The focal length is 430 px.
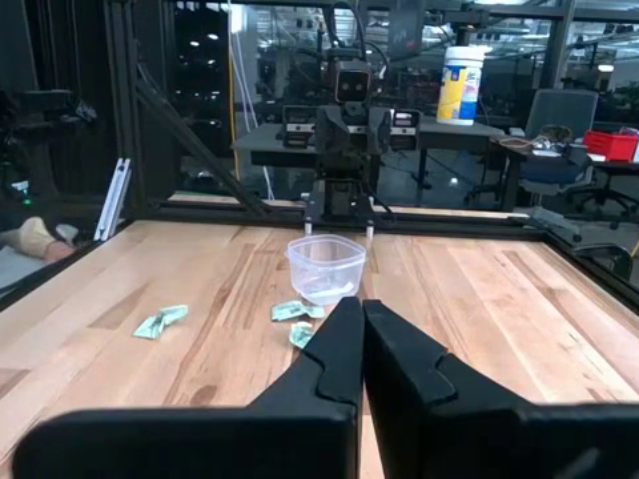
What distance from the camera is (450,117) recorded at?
1298mm

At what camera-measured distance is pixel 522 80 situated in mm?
3555

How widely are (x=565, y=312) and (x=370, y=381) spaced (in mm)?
519

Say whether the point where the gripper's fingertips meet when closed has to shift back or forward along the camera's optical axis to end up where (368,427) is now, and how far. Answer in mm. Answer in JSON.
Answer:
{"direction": "forward", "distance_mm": 219}

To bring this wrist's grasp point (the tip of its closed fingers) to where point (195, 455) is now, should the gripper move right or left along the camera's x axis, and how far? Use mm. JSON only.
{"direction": "left", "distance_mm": 23}

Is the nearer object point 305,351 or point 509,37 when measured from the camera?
point 305,351

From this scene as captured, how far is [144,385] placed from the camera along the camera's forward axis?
361 millimetres

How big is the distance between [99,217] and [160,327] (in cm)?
35.5

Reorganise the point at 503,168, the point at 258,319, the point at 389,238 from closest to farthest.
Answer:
the point at 258,319, the point at 389,238, the point at 503,168

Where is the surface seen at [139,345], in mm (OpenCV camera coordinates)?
(-172, 101, 413)

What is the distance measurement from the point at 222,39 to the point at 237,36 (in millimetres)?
112

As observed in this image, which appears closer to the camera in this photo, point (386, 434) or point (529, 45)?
point (386, 434)

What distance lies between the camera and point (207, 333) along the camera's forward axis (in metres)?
0.439

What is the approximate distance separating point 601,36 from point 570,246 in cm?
387.4

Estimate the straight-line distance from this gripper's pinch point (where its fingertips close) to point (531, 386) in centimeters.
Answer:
34.5

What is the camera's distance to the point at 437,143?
50.24 inches

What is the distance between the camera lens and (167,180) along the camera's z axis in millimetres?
832

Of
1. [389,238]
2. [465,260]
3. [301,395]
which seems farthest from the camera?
[389,238]

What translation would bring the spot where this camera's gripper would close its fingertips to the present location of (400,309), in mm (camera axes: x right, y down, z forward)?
(83, 63, 397)

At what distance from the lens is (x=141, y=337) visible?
0.428m

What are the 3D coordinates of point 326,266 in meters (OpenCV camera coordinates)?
(0.009, 0.031, 0.495)

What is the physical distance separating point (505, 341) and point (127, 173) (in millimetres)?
628

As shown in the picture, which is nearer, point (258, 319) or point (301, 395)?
point (301, 395)

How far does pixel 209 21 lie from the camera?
315.9 cm

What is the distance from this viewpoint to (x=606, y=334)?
471 mm

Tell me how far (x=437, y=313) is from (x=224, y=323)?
0.242 meters

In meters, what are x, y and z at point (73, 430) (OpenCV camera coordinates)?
(-0.020, 0.016, 0.036)
